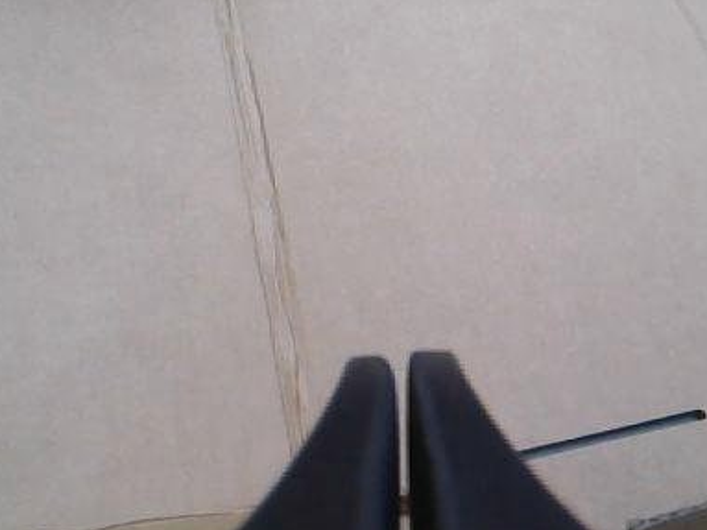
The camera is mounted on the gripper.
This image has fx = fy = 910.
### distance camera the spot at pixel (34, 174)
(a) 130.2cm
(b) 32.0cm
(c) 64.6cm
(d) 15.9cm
(b) 32.0cm

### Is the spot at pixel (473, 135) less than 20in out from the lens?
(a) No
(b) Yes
(b) Yes

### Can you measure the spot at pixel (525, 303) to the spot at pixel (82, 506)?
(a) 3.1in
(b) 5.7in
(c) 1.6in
(b) 5.7in

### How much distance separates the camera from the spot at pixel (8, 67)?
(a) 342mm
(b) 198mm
(a) 342mm

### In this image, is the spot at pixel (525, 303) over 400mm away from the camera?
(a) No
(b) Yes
(a) No

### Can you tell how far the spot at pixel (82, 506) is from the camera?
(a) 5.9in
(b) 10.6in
(b) 10.6in

